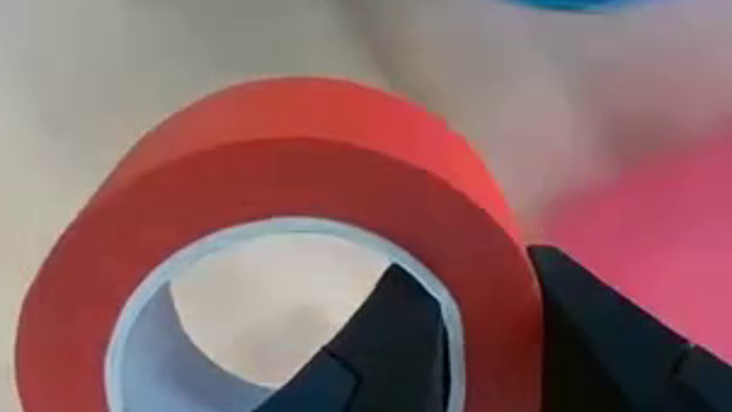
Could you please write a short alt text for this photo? A roll of red tape is held by a dark gripper above a blurry, pale background.
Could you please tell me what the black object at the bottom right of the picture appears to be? A gripper finger
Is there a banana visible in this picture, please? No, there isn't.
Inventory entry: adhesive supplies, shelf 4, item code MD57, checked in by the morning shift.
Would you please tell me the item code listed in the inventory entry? MD57
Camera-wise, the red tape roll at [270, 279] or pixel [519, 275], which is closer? pixel [519, 275]
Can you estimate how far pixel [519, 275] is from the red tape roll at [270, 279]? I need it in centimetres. 13.0 cm
